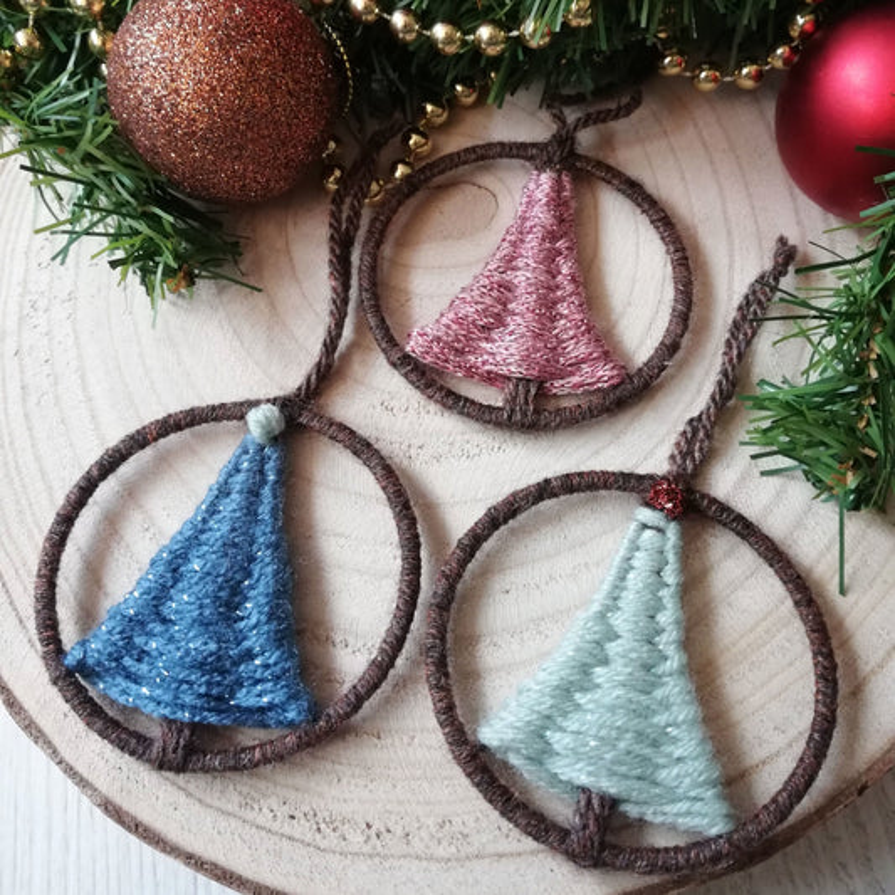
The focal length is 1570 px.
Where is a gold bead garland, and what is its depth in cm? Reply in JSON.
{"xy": [407, 141], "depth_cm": 37.6}
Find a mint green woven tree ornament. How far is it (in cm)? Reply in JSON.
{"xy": [620, 697], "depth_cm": 33.6}
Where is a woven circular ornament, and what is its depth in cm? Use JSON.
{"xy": [227, 578], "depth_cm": 35.1}
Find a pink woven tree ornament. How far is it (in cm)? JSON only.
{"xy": [526, 308], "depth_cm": 36.4}
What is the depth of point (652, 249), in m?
0.369
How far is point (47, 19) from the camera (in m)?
0.365
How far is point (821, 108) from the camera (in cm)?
34.1
